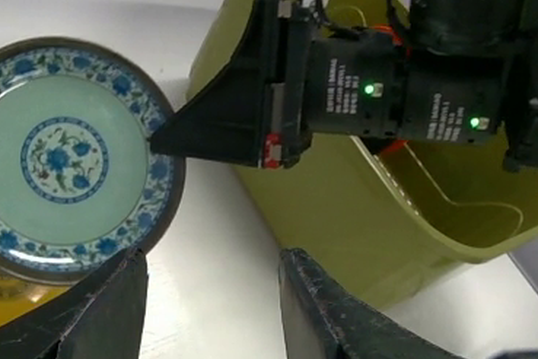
1. From the fingertips, how far forward (along the gripper axis) is the teal-blue patterned plate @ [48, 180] (cm)? Number only.
14.6
2. Is the teal-blue patterned plate left or right of the robot hand?
left
